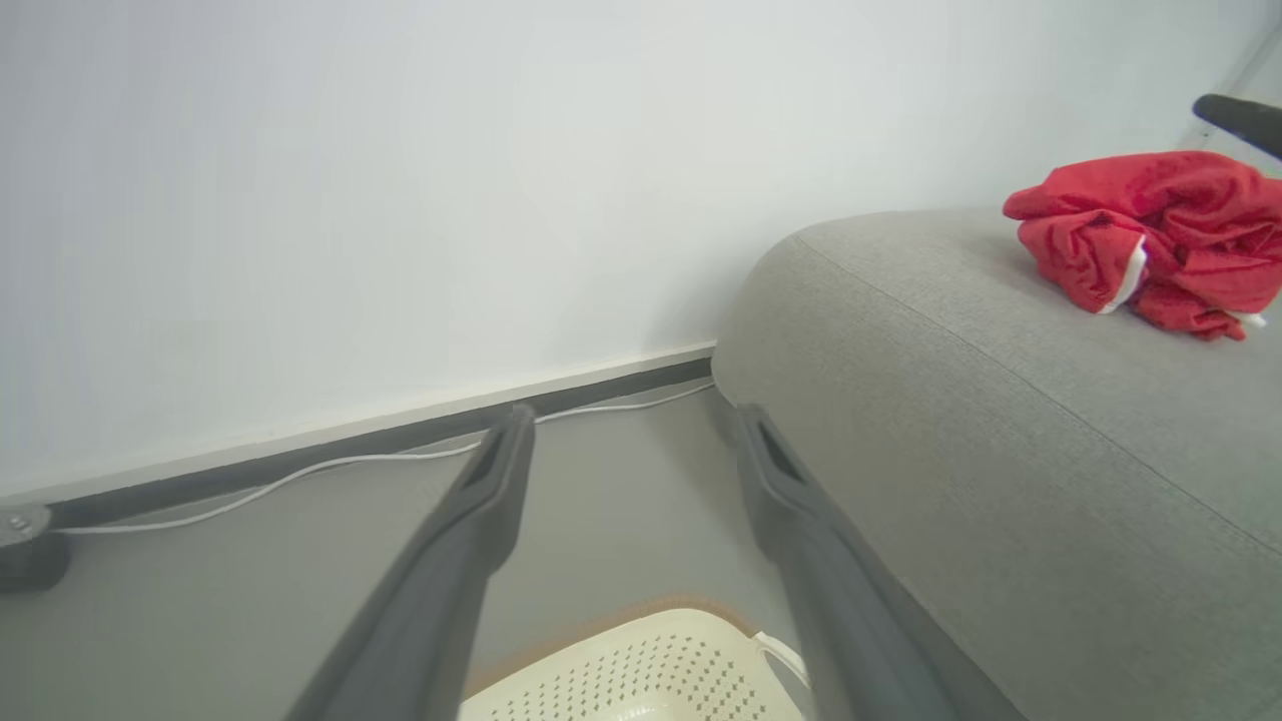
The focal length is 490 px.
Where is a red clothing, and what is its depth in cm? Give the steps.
Location: (1153, 234)
Edges: (1142, 153), (1142, 317)
Apparent size = 317 − 153 = 164 px
Physical size ≈ 14.4 cm
Distance from the camera = focal length × physical size ÷ apparent size = 490 × 14.4 ÷ 164 = 43.0 cm
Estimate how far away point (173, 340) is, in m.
0.46
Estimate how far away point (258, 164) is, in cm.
40.7
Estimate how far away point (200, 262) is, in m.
0.43
